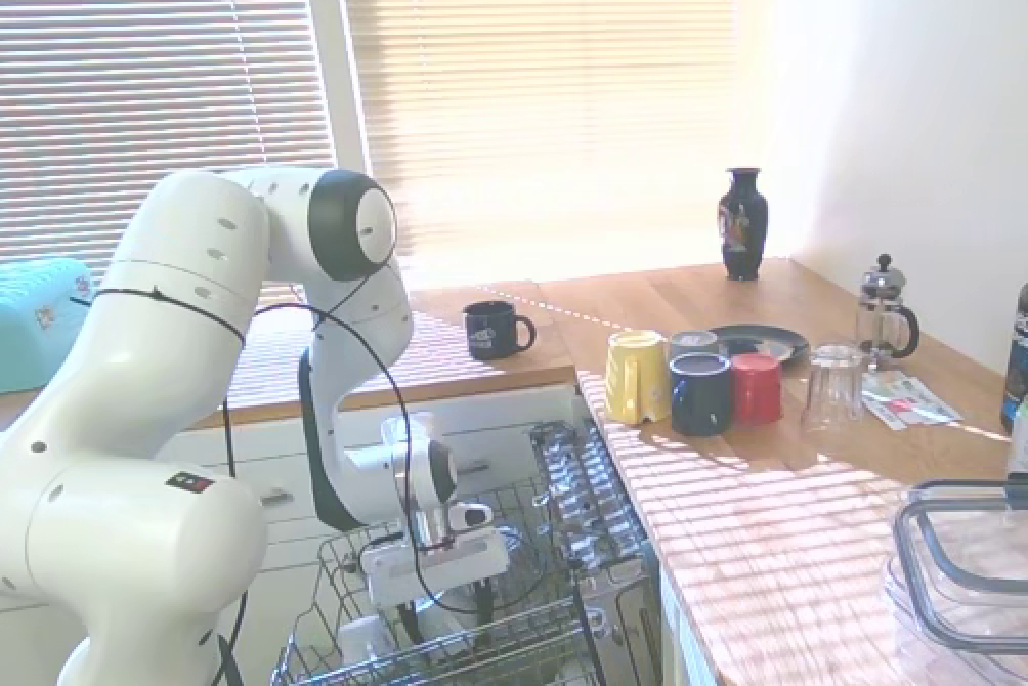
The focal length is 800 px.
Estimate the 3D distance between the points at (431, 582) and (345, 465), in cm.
22.9
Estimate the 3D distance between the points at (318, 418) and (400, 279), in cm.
19.6
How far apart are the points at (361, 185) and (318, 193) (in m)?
0.039
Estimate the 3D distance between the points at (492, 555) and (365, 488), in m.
0.245
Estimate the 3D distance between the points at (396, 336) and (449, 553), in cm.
38.1
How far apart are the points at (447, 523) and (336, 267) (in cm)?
48.5
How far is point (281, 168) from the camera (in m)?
0.737
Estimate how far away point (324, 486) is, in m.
0.984
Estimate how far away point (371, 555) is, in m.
1.095
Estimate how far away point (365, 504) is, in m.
0.999
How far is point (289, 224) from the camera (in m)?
0.711
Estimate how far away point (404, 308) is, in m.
0.896
